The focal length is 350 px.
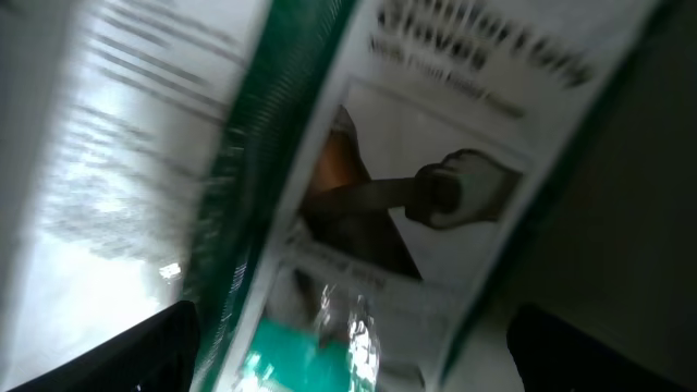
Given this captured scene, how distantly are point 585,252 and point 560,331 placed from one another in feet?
0.095

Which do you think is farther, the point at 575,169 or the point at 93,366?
the point at 575,169

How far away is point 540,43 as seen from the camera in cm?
8.4

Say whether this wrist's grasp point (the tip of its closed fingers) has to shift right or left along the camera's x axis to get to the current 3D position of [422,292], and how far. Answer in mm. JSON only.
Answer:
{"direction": "right", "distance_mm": 20}

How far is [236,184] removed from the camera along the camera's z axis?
0.313ft

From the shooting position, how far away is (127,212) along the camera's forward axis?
3.92 inches

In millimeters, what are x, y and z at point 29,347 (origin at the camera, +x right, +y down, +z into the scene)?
(-102, 48, 112)

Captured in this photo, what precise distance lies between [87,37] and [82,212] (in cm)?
4.9

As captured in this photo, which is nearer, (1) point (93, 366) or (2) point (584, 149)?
(1) point (93, 366)

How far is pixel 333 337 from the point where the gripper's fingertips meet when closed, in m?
0.009

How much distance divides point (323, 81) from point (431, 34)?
29 mm

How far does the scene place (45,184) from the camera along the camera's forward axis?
103 millimetres

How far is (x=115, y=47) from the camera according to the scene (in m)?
0.094

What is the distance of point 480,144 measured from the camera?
89mm

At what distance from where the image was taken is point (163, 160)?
96 mm

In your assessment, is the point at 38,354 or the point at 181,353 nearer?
the point at 181,353

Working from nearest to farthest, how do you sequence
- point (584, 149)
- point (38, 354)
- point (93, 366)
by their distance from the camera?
point (93, 366), point (584, 149), point (38, 354)

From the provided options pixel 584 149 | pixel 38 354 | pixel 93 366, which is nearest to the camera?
pixel 93 366

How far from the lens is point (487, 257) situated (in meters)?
0.094

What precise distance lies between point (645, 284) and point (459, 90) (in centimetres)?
7.2

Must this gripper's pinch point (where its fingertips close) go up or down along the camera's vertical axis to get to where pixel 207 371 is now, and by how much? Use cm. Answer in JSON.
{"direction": "down", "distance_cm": 1.9}

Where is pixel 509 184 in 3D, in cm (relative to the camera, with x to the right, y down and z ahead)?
(4.0, -0.3, 9.1)

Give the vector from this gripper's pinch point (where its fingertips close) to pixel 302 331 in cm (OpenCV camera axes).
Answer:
(-1.3, 0.5, 0.5)

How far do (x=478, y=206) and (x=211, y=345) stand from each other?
0.086 m

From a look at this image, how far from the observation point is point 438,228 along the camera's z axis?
93 mm

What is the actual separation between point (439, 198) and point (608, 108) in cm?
4.7

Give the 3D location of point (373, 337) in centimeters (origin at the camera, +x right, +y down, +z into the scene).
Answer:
(0.6, 4.0, 10.0)
